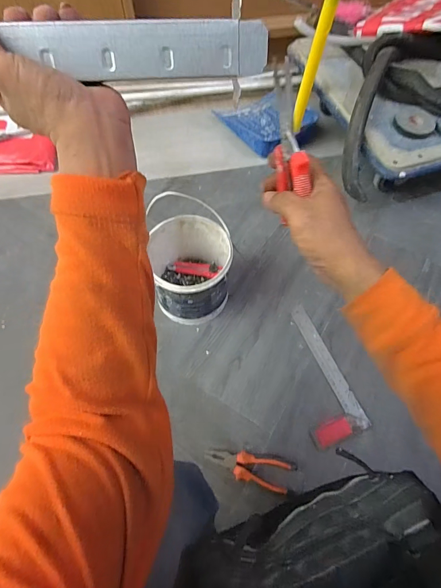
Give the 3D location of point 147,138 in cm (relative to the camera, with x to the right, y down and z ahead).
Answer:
(-24.2, -51.7, 110.0)

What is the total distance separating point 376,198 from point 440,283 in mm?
306

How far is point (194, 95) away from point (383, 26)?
61.1cm

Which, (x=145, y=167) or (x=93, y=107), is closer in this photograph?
(x=93, y=107)

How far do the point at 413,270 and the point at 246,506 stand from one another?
2.241ft

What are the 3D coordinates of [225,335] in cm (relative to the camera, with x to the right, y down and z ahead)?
(1.2, 9.8, 80.2)

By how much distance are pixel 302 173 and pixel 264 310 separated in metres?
0.54

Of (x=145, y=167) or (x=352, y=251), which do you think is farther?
(x=145, y=167)

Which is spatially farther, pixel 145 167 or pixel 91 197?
pixel 145 167

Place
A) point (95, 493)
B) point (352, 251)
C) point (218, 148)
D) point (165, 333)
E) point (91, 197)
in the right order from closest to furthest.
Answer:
point (95, 493)
point (91, 197)
point (352, 251)
point (165, 333)
point (218, 148)

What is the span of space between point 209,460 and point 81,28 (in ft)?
2.25

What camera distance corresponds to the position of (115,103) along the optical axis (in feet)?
0.88

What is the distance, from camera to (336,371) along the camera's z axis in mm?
764

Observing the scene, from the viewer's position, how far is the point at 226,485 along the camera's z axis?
65.7cm

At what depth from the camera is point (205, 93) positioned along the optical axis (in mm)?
1152

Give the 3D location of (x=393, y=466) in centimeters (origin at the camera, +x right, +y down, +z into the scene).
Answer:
(33.4, 33.2, 65.8)

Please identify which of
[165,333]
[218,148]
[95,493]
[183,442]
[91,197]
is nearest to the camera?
[95,493]

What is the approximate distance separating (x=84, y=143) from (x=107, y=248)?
8.1 centimetres

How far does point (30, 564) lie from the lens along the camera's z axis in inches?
7.60

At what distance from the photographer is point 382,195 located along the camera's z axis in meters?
0.99

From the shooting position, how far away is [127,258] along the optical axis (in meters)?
0.28

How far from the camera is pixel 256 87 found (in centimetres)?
116.4

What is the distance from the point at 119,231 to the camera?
27.3 centimetres
